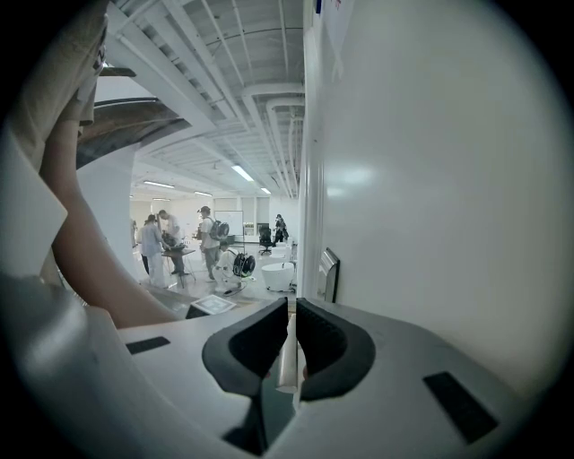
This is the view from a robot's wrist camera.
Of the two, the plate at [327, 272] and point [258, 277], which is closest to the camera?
The plate at [327, 272] sits closer.

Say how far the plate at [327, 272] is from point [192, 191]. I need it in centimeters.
Straight line: 500.1 centimeters.

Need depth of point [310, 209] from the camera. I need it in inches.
Its depth is about 13.2 inches.

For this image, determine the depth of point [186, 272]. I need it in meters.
It's about 3.064 meters away.

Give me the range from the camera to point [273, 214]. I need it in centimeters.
It's 447.3 centimeters away.

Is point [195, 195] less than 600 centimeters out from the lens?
Yes

